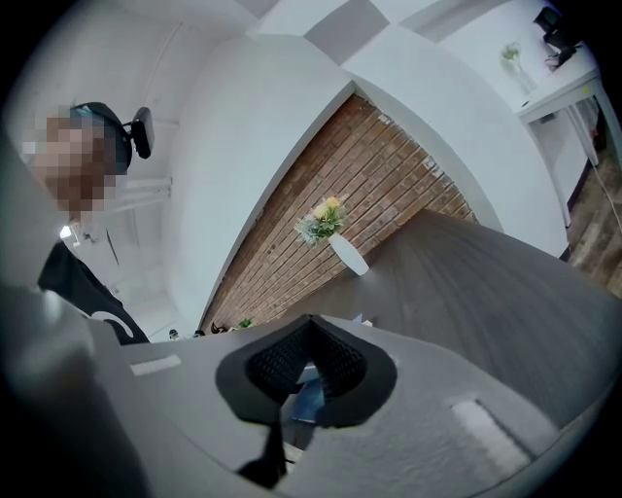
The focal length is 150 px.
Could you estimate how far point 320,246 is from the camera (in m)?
0.884

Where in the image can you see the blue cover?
[309,395]

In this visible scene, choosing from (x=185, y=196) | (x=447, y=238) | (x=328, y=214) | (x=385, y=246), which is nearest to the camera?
(x=447, y=238)

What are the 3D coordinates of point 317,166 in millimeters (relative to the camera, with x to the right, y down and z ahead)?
(33, -427, 748)

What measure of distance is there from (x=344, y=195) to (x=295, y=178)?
308 mm

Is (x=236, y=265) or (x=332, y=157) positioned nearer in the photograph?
(x=332, y=157)

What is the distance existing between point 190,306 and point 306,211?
3.060 metres

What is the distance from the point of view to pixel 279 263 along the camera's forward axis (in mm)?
1064

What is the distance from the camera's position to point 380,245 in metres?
0.689

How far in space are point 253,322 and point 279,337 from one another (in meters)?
1.812

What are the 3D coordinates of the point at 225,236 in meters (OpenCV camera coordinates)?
(-0.667, -0.062, 1.052)

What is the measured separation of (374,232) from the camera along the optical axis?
72.9 cm

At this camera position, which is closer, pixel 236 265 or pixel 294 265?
pixel 294 265

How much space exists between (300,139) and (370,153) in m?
0.347

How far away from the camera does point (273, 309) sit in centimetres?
127.1

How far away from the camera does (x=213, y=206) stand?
102.3 cm

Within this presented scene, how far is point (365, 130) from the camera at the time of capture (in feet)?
1.941

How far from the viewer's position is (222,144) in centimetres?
81.9
